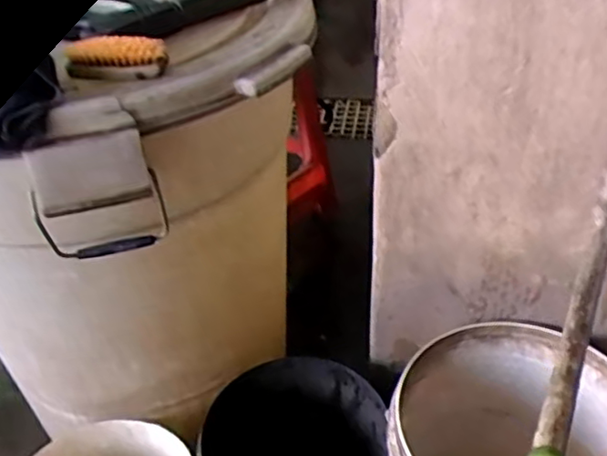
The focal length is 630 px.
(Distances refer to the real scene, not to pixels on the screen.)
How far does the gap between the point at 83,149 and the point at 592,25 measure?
1.681ft

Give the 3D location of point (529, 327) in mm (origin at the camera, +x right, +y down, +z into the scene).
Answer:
(311, 137, 870)

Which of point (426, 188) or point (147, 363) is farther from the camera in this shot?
point (147, 363)

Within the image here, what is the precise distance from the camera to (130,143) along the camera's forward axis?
587 mm

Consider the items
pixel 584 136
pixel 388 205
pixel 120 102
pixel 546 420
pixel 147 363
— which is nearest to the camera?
pixel 546 420

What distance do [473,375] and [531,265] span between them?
204 millimetres

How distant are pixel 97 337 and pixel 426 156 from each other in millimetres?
472

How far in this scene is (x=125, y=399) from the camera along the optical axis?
2.978 feet

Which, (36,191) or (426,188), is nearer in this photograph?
(36,191)

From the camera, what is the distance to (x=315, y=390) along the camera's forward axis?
3.139 ft

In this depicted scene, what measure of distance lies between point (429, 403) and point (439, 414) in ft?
0.10

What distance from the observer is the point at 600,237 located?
524mm

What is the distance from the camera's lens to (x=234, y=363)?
96.9 cm

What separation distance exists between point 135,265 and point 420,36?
1.358 feet

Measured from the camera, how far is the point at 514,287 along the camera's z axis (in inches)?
33.52

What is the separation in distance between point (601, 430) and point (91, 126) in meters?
0.70

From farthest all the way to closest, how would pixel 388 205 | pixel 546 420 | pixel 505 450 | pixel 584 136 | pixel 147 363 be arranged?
pixel 505 450 → pixel 147 363 → pixel 388 205 → pixel 584 136 → pixel 546 420

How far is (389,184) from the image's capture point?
765mm

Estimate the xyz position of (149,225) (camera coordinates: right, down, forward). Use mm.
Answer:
(-172, -3, 708)

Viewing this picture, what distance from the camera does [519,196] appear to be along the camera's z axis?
2.482ft

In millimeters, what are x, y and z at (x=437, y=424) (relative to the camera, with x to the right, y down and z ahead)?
(208, 306, 988)

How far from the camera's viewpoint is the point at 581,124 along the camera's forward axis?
0.69m

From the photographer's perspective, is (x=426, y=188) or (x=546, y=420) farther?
(x=426, y=188)
